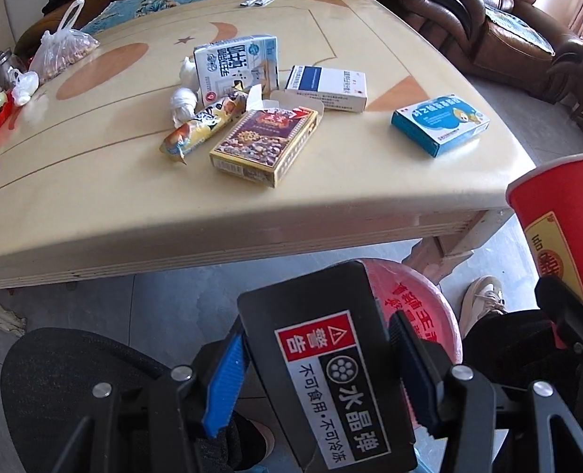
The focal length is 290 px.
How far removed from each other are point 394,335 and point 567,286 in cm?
8.2

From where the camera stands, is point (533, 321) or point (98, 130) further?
point (533, 321)

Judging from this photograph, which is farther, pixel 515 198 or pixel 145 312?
pixel 145 312

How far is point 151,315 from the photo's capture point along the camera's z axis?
64.6 centimetres

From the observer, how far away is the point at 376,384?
0.092 meters

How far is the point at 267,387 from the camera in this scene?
96 mm

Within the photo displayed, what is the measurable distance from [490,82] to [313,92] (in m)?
1.736

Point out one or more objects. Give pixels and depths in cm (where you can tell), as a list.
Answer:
- blue band [310,78]
- white-and-blue milk carton [235,65]: 25.4 cm
- knotted white tissue wad [183,102]: 25.5 cm
- red-and-white warning label [324,377]: 9.4 cm
- brown-and-gold snack box [265,142]: 22.4 cm
- blue-and-white medicine box [439,126]: 24.5 cm

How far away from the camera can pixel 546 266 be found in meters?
0.092

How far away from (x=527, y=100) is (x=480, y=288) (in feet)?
5.148

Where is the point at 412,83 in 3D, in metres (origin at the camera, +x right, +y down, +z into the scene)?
(0.156, -0.208, 0.325)

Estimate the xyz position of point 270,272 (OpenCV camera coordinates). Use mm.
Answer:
(-51, 87, 700)

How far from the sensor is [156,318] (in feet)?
2.104

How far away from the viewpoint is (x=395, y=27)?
17.93 inches

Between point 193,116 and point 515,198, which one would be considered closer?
point 515,198

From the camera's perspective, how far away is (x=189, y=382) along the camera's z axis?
7.3 centimetres

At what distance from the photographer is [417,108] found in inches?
10.25

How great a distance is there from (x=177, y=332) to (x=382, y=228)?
559 mm
